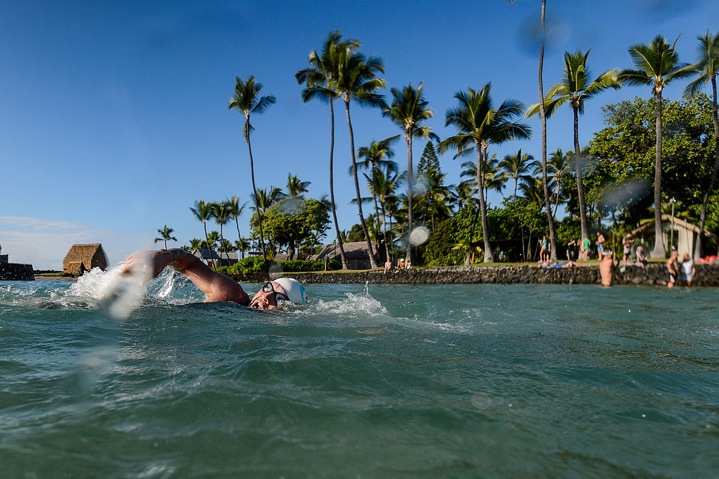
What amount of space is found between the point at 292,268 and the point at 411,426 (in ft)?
85.9

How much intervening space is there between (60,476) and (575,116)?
2444 cm

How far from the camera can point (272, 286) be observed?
5.58m

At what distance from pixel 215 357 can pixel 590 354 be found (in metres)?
2.71

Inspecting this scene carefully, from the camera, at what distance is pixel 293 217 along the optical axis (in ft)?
151

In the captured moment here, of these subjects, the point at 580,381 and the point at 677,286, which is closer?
the point at 580,381

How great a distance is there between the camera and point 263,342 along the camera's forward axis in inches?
116

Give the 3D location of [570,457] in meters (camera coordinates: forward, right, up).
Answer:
(1.31, 0.71, -0.73)

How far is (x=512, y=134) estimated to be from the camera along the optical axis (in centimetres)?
2417

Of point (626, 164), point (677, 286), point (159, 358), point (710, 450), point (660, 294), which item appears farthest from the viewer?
point (626, 164)

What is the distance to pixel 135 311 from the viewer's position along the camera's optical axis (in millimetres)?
3834

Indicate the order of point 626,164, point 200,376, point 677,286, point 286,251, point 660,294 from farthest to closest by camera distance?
point 286,251
point 626,164
point 677,286
point 660,294
point 200,376

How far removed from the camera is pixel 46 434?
1.32m

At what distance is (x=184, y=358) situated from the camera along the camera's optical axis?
2.38m

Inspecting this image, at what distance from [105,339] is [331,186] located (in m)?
23.9

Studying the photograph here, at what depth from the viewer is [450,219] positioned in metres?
31.1

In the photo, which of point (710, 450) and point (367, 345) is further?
point (367, 345)

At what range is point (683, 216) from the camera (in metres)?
24.2

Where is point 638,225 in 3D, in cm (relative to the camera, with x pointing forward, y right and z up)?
(2614, 1864, 92)

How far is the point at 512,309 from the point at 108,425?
693 cm

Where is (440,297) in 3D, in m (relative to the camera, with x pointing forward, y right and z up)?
(10.25, 2.12, -1.53)

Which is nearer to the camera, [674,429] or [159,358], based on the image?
[674,429]

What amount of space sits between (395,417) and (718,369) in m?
2.57
